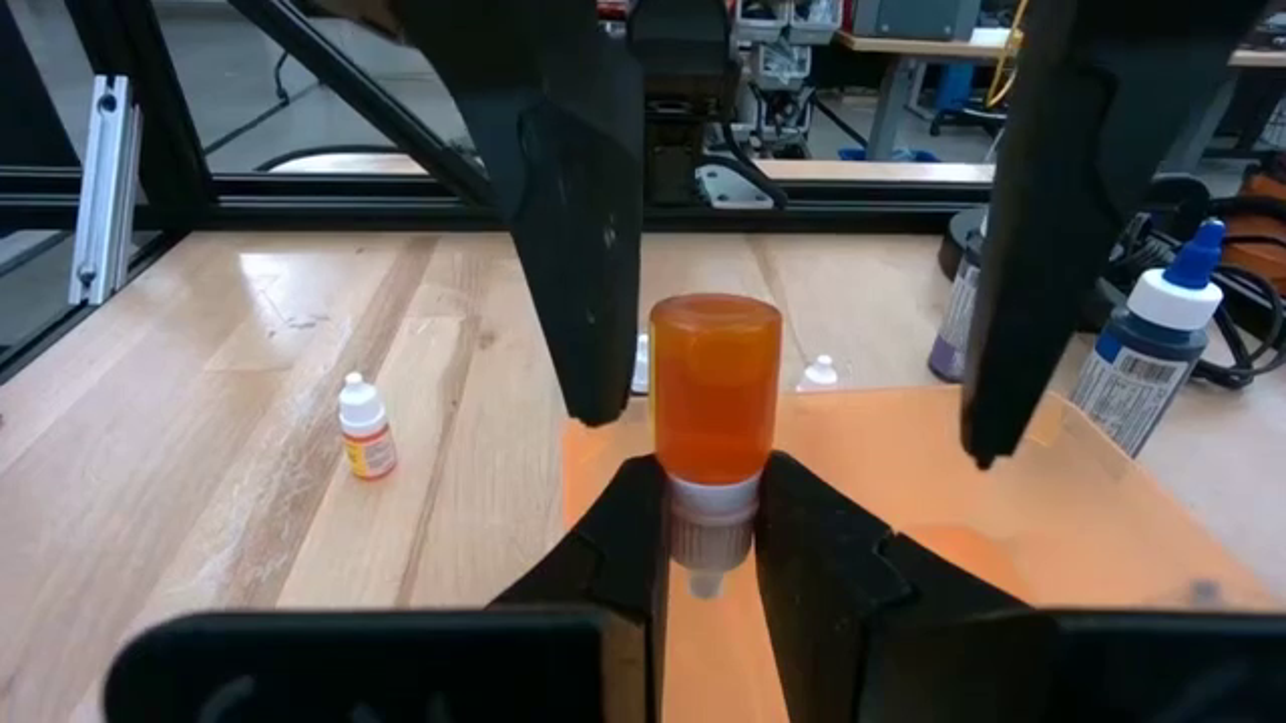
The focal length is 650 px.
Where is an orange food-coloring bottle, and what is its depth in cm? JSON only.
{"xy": [716, 330], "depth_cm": 8.7}
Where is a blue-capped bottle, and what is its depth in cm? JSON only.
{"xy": [1150, 344], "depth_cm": 25.7}
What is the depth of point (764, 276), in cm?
45.2
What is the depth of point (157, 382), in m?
0.327
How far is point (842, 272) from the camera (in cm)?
46.3
